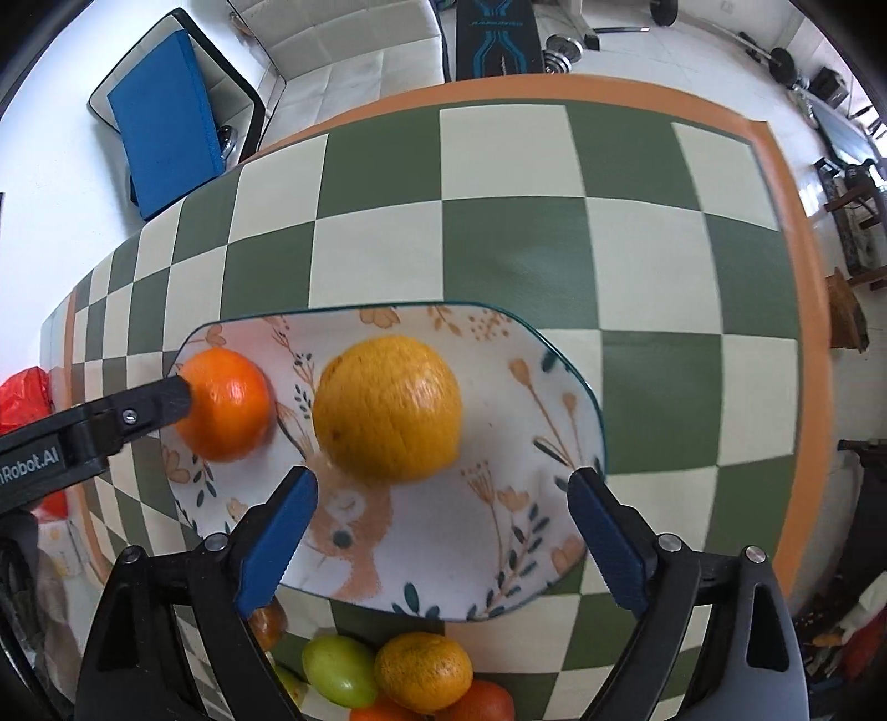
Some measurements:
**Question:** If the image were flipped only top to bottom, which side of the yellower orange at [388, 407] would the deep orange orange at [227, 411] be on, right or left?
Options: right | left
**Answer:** left

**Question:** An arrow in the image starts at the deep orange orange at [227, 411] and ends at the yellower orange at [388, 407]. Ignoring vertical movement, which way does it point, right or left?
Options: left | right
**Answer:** right

